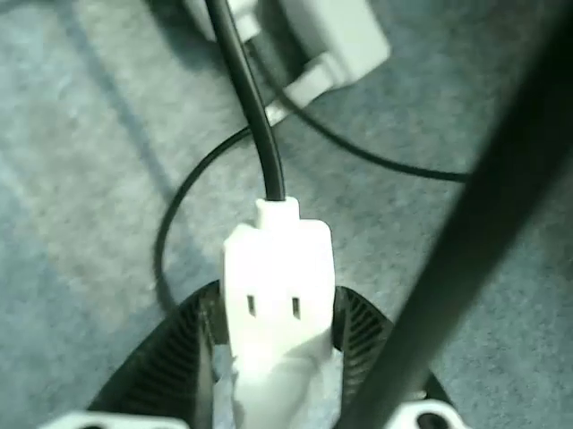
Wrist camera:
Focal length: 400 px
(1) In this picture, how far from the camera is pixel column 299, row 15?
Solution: 0.157 m.
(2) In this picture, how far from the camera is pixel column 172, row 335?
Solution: 0.097 m.
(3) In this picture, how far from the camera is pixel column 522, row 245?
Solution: 0.242 m.
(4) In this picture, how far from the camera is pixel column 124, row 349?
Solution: 0.174 m.
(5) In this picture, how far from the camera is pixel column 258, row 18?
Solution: 0.168 m.
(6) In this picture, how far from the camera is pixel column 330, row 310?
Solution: 0.114 m.
